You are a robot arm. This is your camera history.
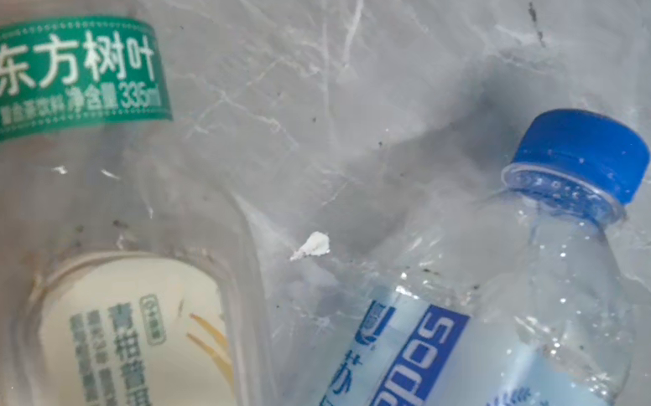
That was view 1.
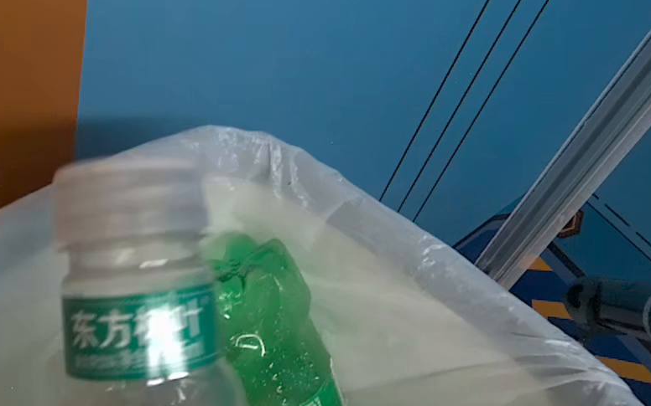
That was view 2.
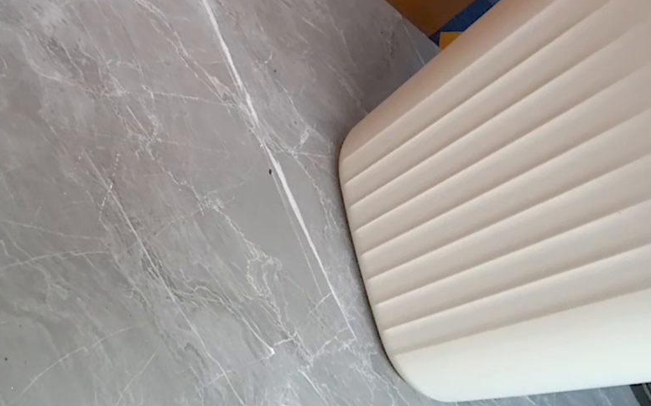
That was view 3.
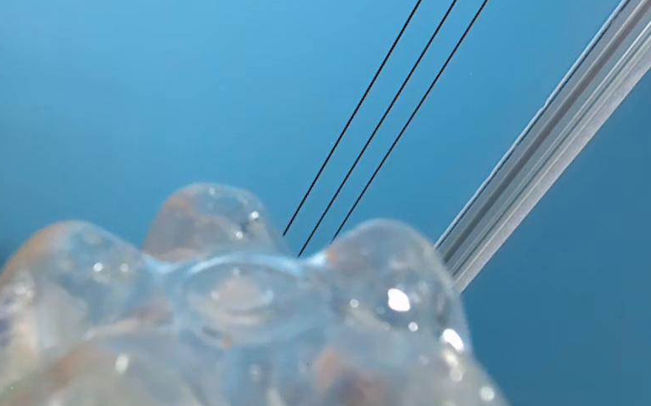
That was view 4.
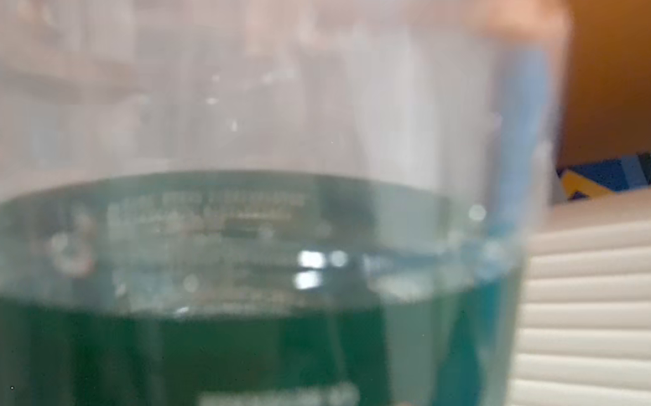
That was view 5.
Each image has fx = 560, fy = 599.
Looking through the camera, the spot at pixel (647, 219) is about 38.7 cm away.
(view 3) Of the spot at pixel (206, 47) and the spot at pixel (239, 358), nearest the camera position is the spot at pixel (239, 358).
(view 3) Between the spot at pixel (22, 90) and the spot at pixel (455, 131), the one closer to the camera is the spot at pixel (22, 90).
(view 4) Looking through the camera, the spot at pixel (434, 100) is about 54.9 cm away.
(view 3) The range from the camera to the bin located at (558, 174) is 29.3 cm.
